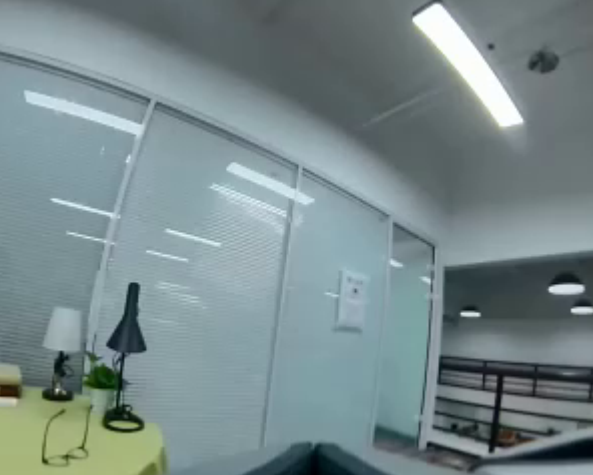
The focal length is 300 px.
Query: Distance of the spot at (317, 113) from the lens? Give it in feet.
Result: 8.5 feet.
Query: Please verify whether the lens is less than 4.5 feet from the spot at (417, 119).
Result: Nope.
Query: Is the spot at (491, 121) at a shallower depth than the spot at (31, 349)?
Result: Nope.
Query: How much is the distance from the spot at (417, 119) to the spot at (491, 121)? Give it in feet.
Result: 2.7 feet.
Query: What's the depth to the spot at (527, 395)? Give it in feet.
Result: 8.3 feet.
